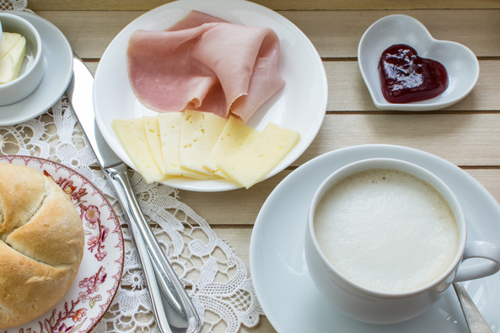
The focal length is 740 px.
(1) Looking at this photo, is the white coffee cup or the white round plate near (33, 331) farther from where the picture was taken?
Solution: the white round plate
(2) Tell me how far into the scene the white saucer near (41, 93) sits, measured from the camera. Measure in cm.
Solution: 57.1 centimetres
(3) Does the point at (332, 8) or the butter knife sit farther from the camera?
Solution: the point at (332, 8)
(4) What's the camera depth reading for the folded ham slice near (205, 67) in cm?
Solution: 57.2 centimetres
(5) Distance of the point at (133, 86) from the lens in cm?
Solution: 56.4 centimetres
